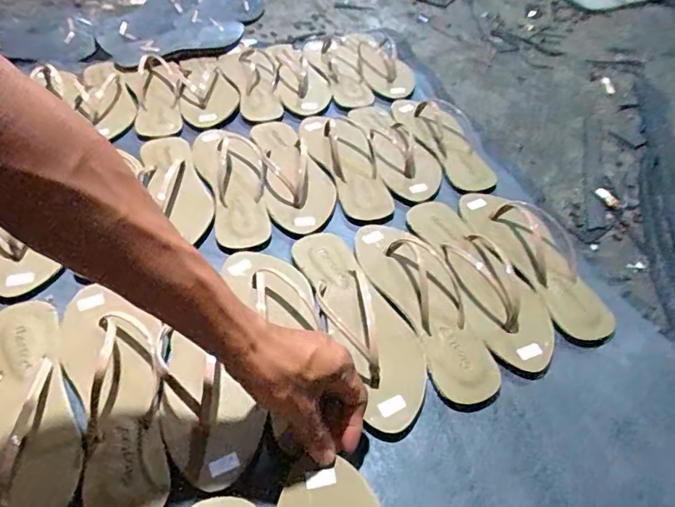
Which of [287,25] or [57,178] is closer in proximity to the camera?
[57,178]

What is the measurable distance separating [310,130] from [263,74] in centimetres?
18.3

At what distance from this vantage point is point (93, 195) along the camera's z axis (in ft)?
0.956

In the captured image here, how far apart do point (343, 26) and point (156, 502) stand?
3.105 feet

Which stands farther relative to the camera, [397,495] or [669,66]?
[669,66]

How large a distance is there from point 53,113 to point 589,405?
50.8 centimetres

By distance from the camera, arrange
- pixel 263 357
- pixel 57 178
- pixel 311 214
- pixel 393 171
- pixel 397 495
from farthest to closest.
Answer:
pixel 393 171
pixel 311 214
pixel 397 495
pixel 263 357
pixel 57 178

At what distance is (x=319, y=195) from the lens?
2.083 ft

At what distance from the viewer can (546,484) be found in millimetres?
427

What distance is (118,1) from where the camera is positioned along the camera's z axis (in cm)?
112.3

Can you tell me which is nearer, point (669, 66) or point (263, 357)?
point (263, 357)

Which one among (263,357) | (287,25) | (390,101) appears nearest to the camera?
(263,357)

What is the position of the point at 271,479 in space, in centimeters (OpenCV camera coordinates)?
(-5.5, 19.1, 40.9)

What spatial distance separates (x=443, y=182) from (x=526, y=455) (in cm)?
36.3

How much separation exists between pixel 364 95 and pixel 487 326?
0.493m

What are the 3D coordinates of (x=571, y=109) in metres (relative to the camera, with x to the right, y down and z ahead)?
(0.425, -0.262, 0.878)

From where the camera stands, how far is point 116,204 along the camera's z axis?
0.299 metres

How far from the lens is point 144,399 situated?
0.441m

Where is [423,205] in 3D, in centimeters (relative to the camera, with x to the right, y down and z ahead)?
(11.2, -6.3, 63.1)

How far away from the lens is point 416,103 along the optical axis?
786mm

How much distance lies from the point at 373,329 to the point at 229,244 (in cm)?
19.9

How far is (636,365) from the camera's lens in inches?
19.82

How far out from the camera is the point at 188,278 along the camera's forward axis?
327 mm
